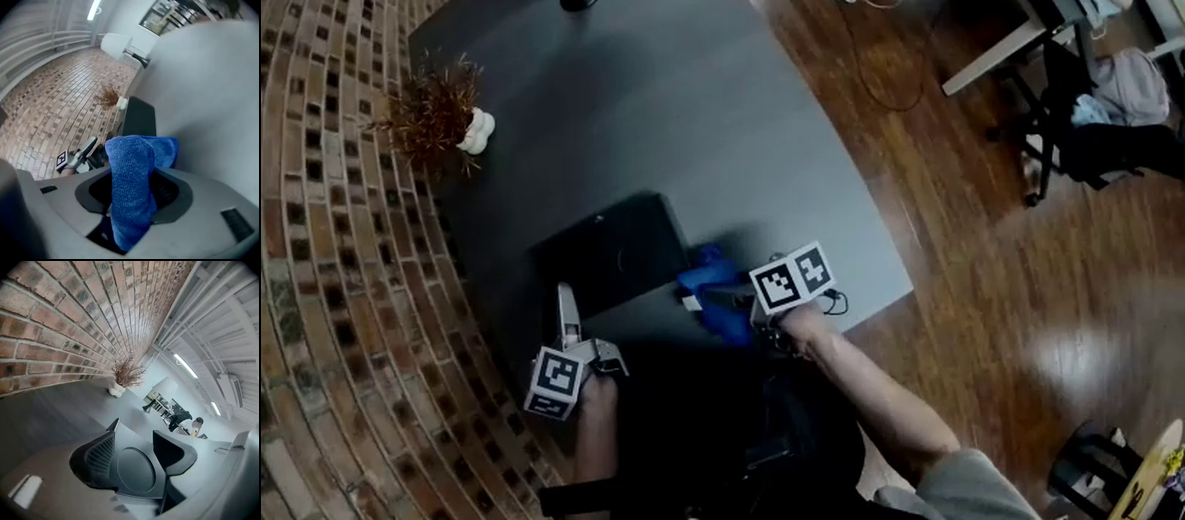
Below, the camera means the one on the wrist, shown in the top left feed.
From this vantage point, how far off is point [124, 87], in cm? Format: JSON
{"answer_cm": 122.1}
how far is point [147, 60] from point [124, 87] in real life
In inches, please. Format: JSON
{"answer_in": 32.9}
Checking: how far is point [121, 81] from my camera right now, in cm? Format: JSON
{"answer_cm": 126.1}
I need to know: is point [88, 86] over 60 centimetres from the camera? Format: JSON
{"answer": true}
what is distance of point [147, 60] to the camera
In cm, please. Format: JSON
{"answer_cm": 44.5}
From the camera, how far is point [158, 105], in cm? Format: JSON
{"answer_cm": 20.8}
